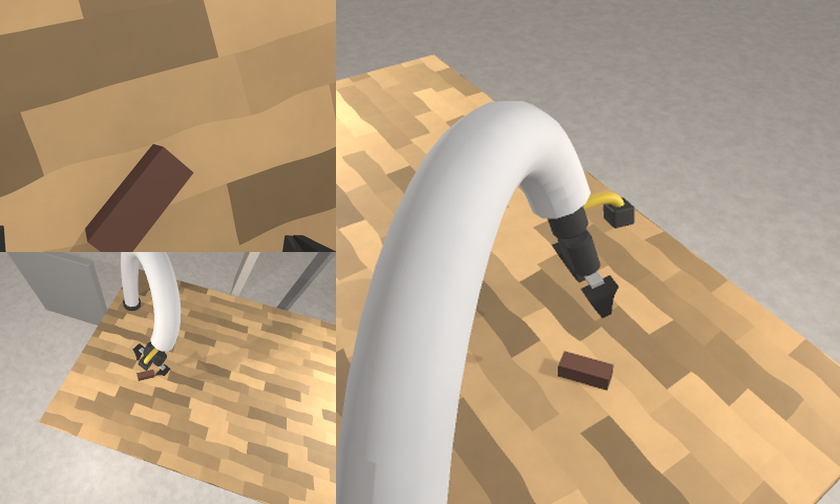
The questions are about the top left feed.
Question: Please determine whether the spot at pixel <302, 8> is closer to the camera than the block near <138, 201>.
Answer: no

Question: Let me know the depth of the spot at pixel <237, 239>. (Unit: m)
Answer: 0.261 meters

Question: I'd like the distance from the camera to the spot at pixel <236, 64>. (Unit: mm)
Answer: 258 millimeters

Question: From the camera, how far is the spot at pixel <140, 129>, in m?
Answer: 0.239 meters

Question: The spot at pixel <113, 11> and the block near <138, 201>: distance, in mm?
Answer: 126 millimeters

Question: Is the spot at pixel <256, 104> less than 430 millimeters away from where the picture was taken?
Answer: yes

